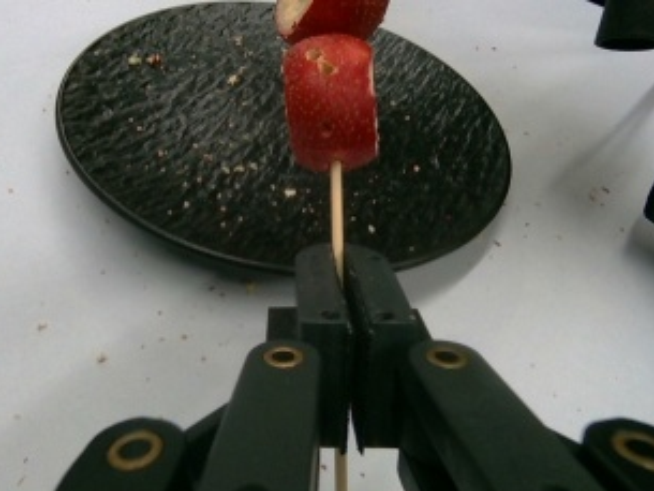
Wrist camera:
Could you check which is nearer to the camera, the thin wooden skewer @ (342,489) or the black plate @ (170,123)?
The thin wooden skewer is nearer.
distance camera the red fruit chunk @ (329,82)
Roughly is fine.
Roughly 4 inches.
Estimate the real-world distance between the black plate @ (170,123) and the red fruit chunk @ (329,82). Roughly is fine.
Somewhere around 5 inches.
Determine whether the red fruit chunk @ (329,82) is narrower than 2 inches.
yes
